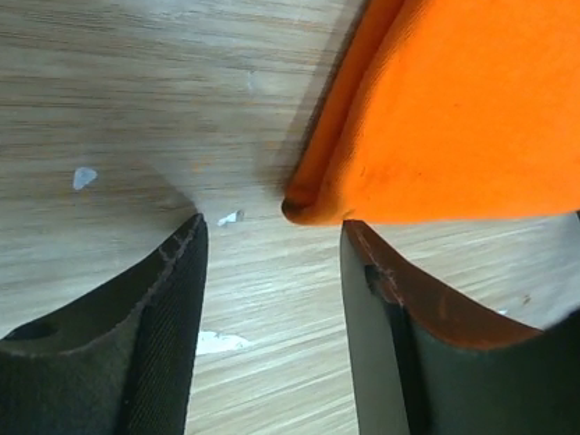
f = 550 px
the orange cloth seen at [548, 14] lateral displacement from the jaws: Right: 8.6 cm
